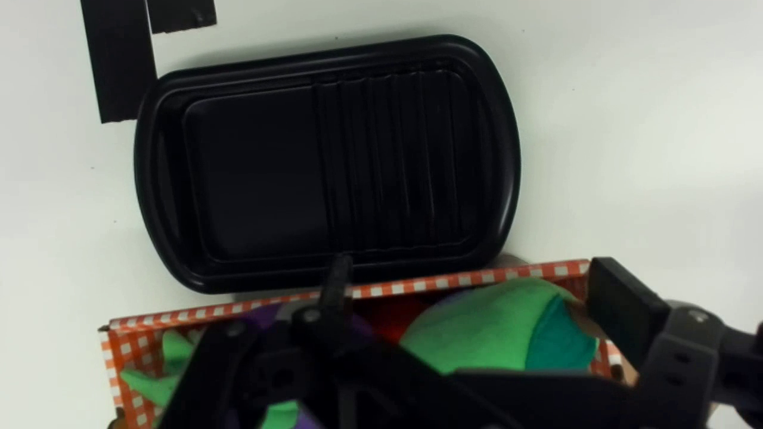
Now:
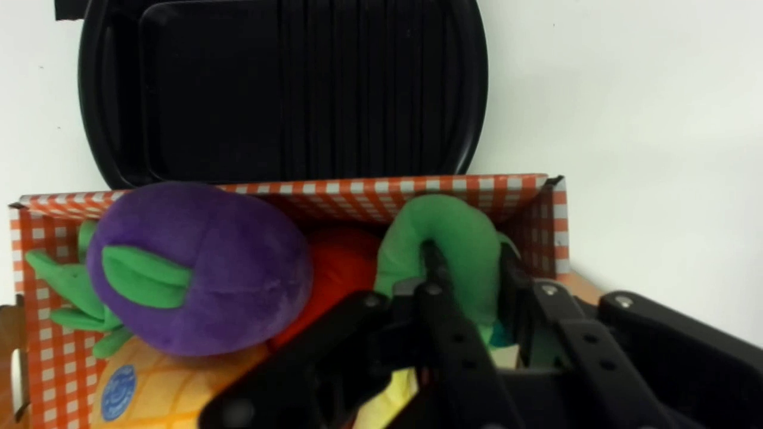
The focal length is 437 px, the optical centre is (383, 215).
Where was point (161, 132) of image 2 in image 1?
[213, 218]
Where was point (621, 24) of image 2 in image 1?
[634, 82]
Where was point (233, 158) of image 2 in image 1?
[284, 236]
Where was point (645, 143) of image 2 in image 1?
[666, 188]
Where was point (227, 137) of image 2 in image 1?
[276, 217]
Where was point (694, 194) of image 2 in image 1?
[716, 229]
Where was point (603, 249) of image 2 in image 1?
hidden
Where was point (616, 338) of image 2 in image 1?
on the gripper
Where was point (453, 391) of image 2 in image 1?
on the gripper
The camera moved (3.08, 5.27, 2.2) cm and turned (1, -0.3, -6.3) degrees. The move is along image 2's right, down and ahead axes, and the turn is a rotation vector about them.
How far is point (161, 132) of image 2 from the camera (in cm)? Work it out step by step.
Same point in image 1: (213, 218)
Lens distortion: small
Without the rotation = (213, 218) rotated by (-1, 0.3, 6.3) degrees = (216, 207)
Parallax in y = 207 - 132 = 75 px
Pixels from centre = 207 - 215 = -8 px
Depth = (focal length · move down - pixels from centre · move ahead) / parallax = (437 · 5.27 - (-8) · 2.2) / 75 = (2302.99 - (-17.6)) / 75 = 2320.59 / 75 = 30.9 cm
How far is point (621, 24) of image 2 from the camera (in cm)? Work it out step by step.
Same point in image 1: (634, 82)
Lens distortion: small
Without the rotation = (634, 82) rotated by (-1, 0.3, 6.3) degrees = (649, 118)
Parallax in y = 118 - 24 = 94 px
Pixels from centre = 118 - 215 = -97 px
Depth = (focal length · move down - pixels from centre · move ahead) / parallax = (437 · 5.27 - (-97) · 2.2) / 94 = (2302.99 - (-213.4)) / 94 = 2516.39 / 94 = 26.8 cm
